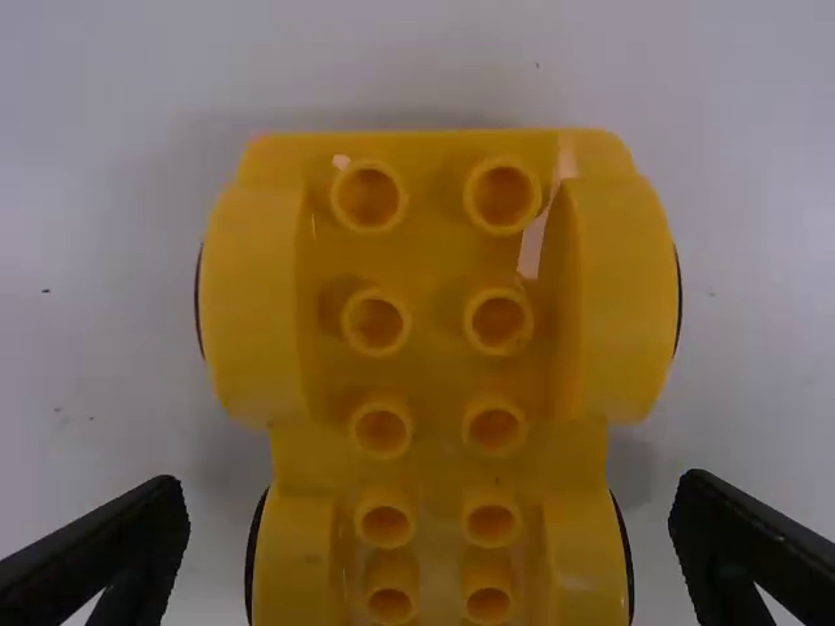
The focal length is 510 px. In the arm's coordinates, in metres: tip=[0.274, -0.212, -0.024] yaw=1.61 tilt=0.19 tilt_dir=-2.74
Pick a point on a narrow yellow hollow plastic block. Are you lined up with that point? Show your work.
Narrow yellow hollow plastic block: pixel (436, 387)
Spot straight below the gripper: (431, 502)
Offset right in the image ≈ 0.002 m
Offset up in the image ≈ 0.031 m
Image right, in the arm's axes = (cos(yaw), sin(yaw)) = (cos(1.61), sin(1.61)) = (-0.039, 0.999)
Image up, in the arm's axes = (-sin(yaw), cos(yaw)) = (-0.999, -0.039)
Move = offset right * image right + offset up * image up = 0.002 * (-0.039, 0.999) + 0.031 * (-0.999, -0.039) = (-0.031, 0.001) m
Goal = tip + move = (0.274, -0.212) + (-0.031, 0.001) = (0.243, -0.211) m
Length of the move = sqrt((-0.031)^2 + 0.001^2) = 0.031 m
Lined up (within 0.02 m)? 0.031 >= 0.02, so no
